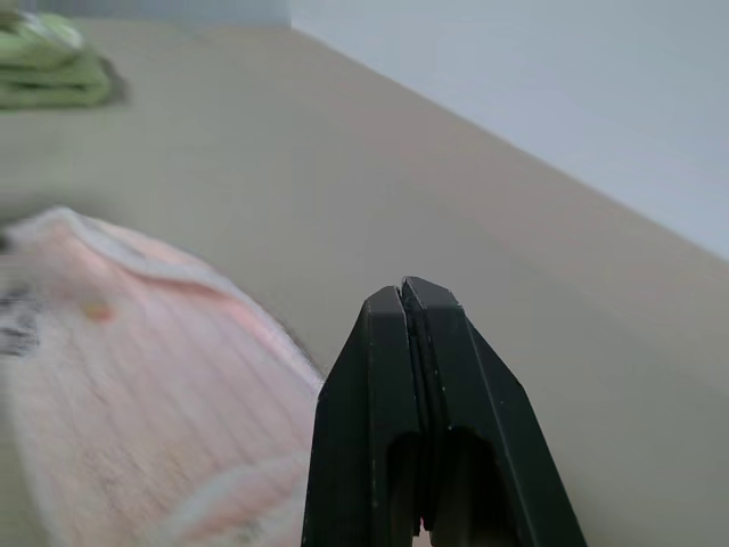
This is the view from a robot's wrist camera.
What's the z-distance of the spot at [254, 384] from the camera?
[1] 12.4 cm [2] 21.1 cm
[2]
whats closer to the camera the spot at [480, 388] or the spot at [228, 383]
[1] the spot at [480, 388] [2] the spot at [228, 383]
[1]
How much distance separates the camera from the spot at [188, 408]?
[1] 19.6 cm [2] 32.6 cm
[1]
